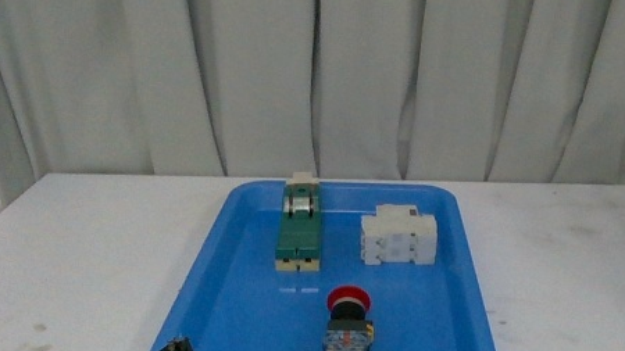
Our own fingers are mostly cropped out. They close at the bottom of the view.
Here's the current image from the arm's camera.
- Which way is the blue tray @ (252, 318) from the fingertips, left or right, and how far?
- left 10.7 cm
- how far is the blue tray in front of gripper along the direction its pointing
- approximately 31.9 cm
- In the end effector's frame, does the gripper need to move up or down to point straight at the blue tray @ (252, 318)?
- down
